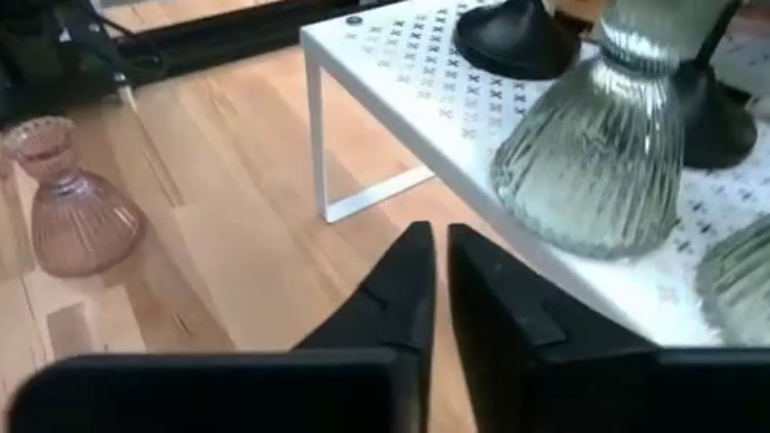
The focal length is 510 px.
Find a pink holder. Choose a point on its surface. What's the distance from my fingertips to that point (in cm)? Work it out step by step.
Where the fingertips would meet: at (448, 240), depth ≈ 10.9 cm
Pink holder: at (69, 200), depth ≈ 32.2 cm
Forward = object depth - fingertip depth = 32.2 - 10.9 = 21.3 cm
Right of the fingertips ≈ -22.4 cm
Down from the fingertips ≈ 1.1 cm
Straight-line distance = √(forward² + right² + down²) = √(21.3² + (-22.4)² + 1.1²) = 30.9 cm
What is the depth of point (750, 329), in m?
0.145
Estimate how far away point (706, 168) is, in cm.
20.6
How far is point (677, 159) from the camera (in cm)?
17.1
